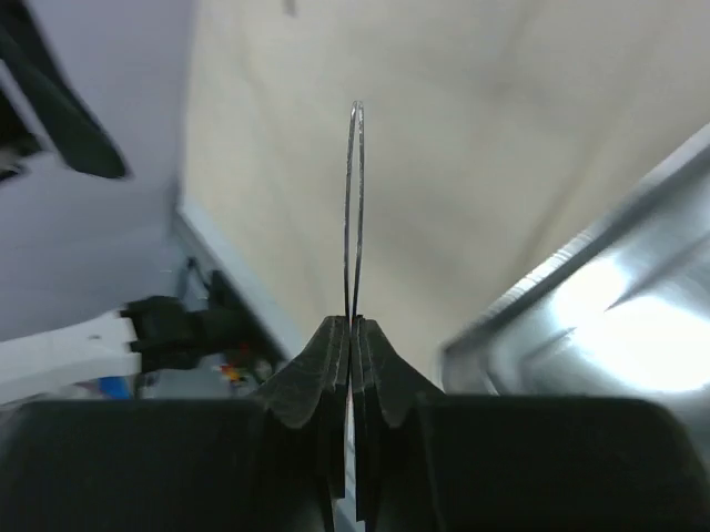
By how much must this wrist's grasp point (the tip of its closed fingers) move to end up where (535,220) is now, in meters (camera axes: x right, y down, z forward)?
(0.120, -0.047, 0.131)

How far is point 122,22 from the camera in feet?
1.97

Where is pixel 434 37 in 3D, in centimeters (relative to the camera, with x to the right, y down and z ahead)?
(6.2, -17.1, 32.7)

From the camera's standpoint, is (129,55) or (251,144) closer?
(251,144)

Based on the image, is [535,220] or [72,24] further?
[72,24]

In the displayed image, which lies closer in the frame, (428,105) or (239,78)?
(428,105)

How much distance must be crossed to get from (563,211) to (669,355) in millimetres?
98

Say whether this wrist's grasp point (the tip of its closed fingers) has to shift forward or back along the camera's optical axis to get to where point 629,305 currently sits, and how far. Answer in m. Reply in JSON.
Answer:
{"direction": "forward", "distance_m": 0.094}

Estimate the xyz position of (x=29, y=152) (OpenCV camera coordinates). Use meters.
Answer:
(-0.160, -0.056, 0.214)

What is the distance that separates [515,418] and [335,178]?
406 millimetres

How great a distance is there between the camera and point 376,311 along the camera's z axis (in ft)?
1.30

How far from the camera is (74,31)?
575 mm

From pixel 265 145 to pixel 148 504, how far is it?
52.0cm

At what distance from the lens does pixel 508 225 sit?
0.29m

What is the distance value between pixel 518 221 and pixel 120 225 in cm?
70.7

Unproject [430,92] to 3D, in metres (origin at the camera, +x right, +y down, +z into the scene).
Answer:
(0.060, -0.132, 0.333)

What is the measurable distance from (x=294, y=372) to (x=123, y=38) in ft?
2.29

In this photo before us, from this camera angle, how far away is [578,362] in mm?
266

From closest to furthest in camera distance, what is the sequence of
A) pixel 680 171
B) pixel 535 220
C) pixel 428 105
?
pixel 680 171 → pixel 535 220 → pixel 428 105

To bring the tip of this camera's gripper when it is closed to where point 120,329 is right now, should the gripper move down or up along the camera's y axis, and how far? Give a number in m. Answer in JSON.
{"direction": "down", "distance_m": 0.055}

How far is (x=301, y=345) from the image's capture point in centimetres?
49.5

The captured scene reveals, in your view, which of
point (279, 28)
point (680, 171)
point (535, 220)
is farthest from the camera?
point (279, 28)

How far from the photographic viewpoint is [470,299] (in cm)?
32.2

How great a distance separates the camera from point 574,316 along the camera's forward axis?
0.27m

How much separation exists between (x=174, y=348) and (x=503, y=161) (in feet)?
1.41

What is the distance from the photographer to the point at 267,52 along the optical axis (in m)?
0.50

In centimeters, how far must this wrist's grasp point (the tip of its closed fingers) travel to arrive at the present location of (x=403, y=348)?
23.8
